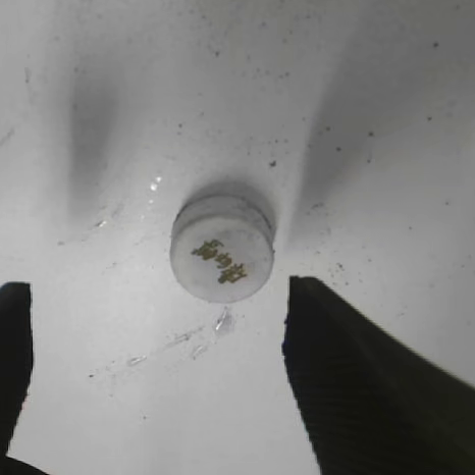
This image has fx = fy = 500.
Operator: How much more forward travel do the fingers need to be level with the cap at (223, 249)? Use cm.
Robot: That'd be 1.9 centimetres.
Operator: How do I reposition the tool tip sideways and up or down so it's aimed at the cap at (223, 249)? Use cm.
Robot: Move the gripper 1.8 centimetres to the right and 0.8 centimetres up.
